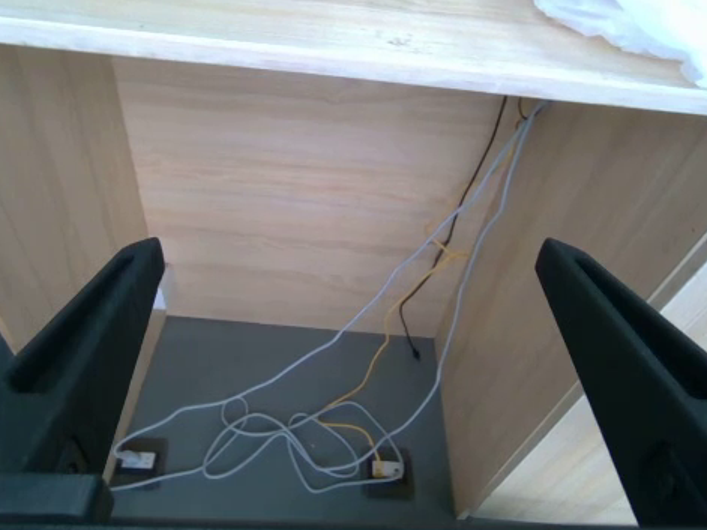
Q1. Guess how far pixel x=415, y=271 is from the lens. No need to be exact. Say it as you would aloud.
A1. Forty-nine inches

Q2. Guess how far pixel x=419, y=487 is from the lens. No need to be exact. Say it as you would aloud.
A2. Forty-six inches

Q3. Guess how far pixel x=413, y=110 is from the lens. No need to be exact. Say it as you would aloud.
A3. Thirty-seven inches

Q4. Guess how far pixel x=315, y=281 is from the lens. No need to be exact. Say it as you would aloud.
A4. Fifty inches

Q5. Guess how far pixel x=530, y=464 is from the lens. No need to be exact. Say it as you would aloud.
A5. Thirty-four inches

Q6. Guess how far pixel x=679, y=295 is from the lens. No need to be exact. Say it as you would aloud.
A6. Twenty-two inches

